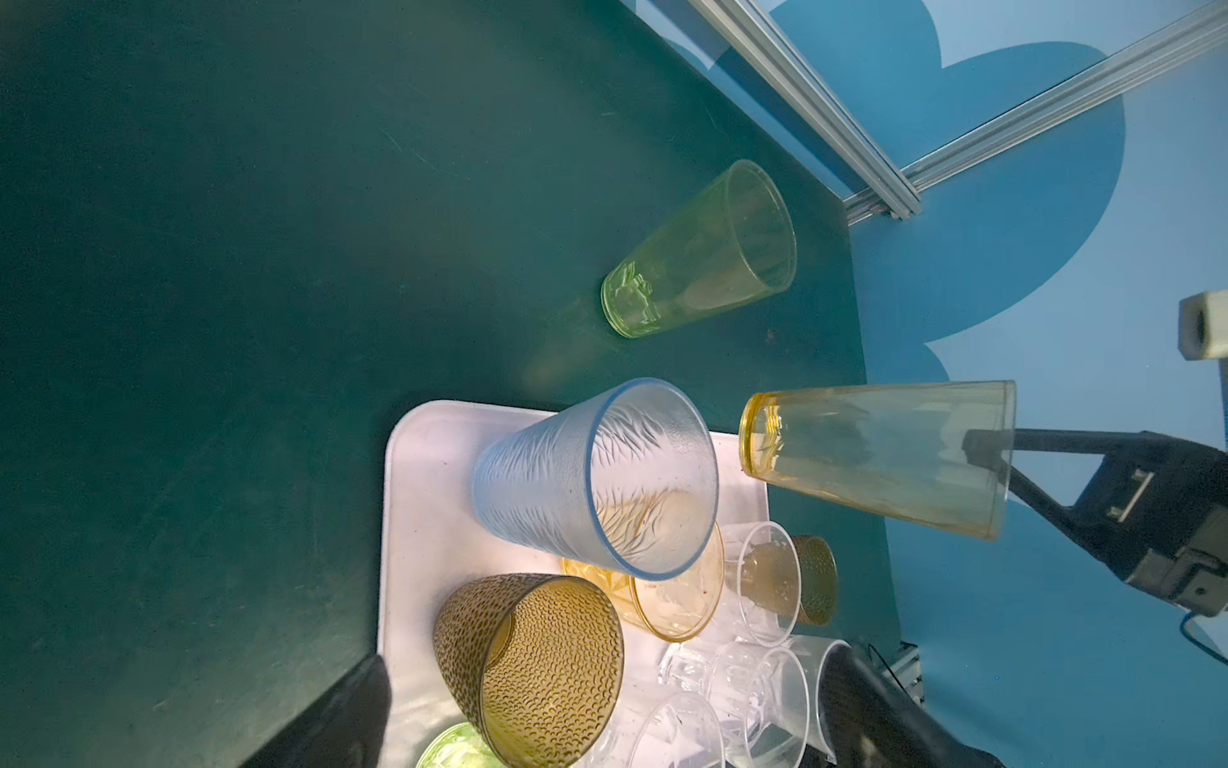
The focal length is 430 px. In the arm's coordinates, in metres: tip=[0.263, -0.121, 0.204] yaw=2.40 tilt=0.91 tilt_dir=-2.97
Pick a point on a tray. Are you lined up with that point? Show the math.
Tray: pixel (441, 550)
Spot straight below the gripper: (388, 584)
Offset right in the picture ≈ 0.028 m
Offset up in the picture ≈ 0.016 m
Picture right, in the arm's axes = (cos(yaw), sin(yaw)) = (cos(2.40), sin(2.40)) = (-0.737, 0.675)
Picture up, in the arm's axes = (-sin(yaw), cos(yaw)) = (-0.675, -0.737)
Move = offset right × picture right + offset up × picture up = 0.028 × (-0.737, 0.675) + 0.016 × (-0.675, -0.737) = (-0.031, 0.007) m
New position = tip + move = (0.263, -0.121) + (-0.031, 0.007) = (0.232, -0.114) m
Length of the move = √((-0.031)² + 0.007²) = 0.032 m
Lined up (within 0.02 m)? 0.032 ≥ 0.02, so no
